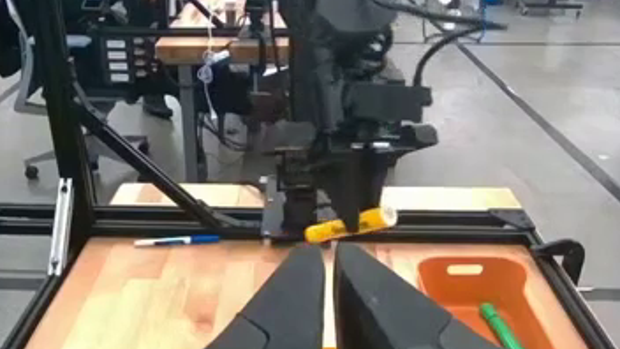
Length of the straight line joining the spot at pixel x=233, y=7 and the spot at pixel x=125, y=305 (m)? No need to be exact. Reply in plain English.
1.7 metres or so.
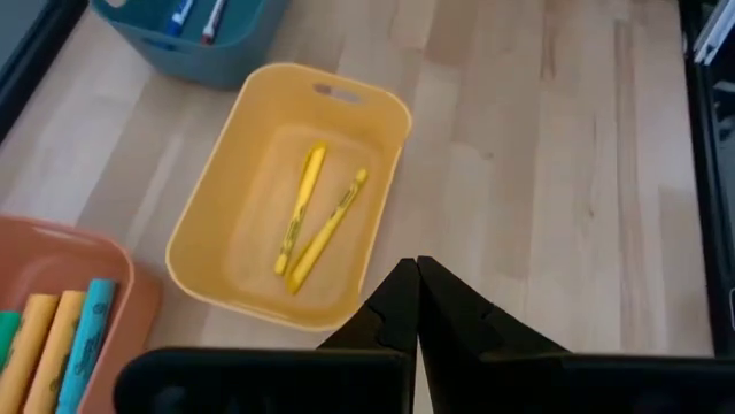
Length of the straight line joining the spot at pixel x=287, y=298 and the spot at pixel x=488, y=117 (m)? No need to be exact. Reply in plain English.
0.3 metres or so.
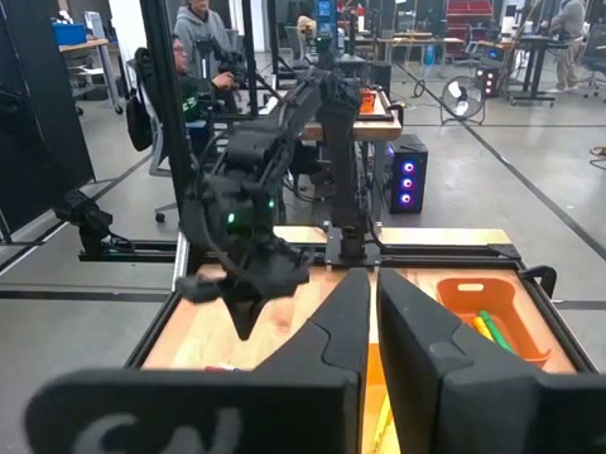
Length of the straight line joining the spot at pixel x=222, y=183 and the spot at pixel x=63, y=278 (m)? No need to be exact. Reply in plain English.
2.3 metres or so.
